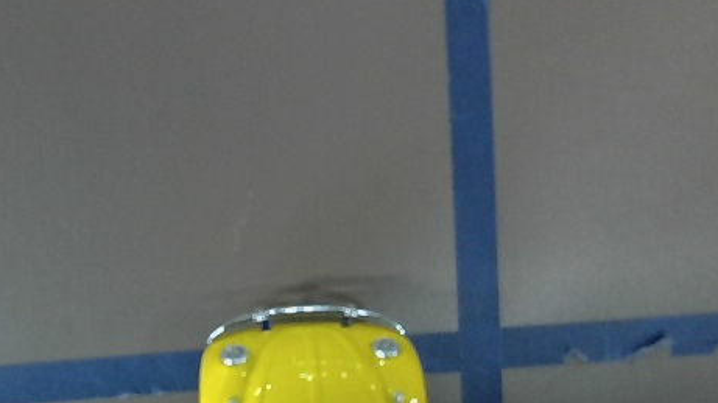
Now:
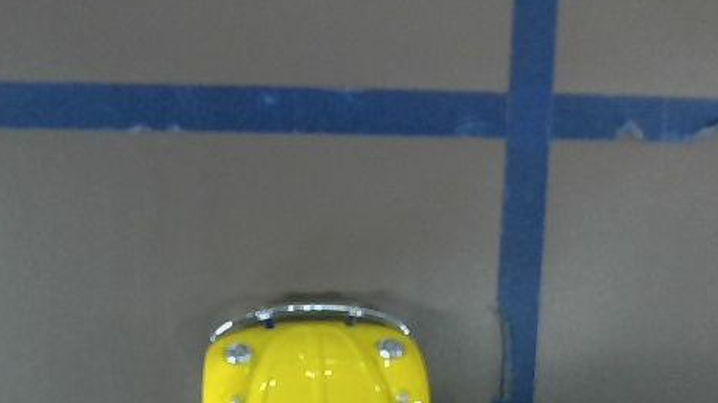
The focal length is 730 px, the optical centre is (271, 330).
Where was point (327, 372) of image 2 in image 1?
moved
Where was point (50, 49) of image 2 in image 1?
[42, 328]
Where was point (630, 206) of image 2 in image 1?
out of view
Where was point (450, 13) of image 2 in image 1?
[400, 263]
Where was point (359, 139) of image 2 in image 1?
hidden
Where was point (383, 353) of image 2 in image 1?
moved
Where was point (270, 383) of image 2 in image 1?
moved
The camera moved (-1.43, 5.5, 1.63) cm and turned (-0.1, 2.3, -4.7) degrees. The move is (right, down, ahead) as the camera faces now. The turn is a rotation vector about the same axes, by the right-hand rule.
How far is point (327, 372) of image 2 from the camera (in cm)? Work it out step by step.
Match in image 1: it moved, so can't triangulate
Estimated depth ≈ 14.2 cm
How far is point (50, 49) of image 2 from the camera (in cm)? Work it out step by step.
Match in image 1: (42, 328)
Lens distortion: small
Without the rotation = (42, 328) rotated by (0.1, -2.3, 4.7) degrees = (10, 306)
Parallax in y = 306 - 49 = 257 px
Pixels from centre = 306 - 330 = -24 px
Depth = (focal length * move down - pixels from centre * move ahead) / parallax = (730 * 5.5 - (-24) * 1.63) / 257 = (4015 - (-39.12)) / 257 = 4054.12 / 257 = 15.8 cm
